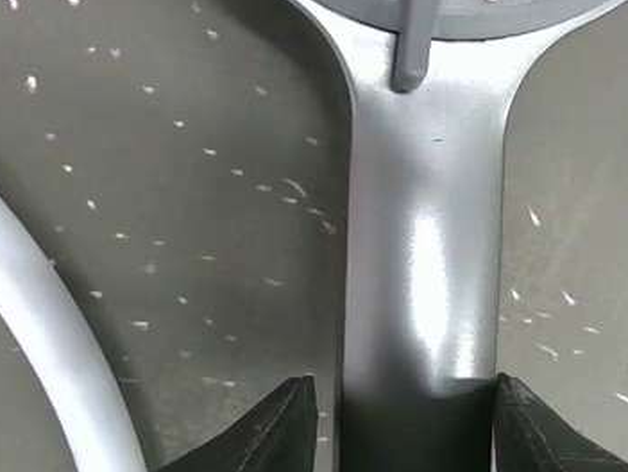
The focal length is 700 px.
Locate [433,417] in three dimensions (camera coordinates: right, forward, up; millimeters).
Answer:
(22, 124, -33)

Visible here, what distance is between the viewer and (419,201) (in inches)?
4.93

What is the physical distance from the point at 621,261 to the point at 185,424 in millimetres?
112

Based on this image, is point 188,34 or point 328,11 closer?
point 328,11

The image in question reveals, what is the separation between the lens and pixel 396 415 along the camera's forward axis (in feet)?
0.408

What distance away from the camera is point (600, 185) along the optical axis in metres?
0.158

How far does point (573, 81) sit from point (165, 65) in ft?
0.288

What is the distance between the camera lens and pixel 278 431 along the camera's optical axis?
10.8cm

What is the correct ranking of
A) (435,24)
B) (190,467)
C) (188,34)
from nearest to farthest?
(190,467), (435,24), (188,34)

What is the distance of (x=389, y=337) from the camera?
0.126 metres

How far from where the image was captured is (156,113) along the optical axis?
0.506ft

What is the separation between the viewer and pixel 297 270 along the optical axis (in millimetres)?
161

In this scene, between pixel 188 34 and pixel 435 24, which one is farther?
pixel 188 34

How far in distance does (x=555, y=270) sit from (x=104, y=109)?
0.106m

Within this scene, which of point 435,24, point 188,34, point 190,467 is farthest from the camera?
point 188,34

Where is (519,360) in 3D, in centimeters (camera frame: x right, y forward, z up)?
(5.1, 16.6, -3.1)

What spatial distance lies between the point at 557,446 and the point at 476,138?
5.6 cm

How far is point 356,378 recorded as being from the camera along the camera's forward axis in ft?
0.422

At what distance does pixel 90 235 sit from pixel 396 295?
72 mm

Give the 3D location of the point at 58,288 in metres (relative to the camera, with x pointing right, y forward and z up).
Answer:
(-0.054, 0.155, -0.012)

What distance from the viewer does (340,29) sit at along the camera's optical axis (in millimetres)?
124

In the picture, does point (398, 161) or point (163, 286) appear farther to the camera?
point (163, 286)
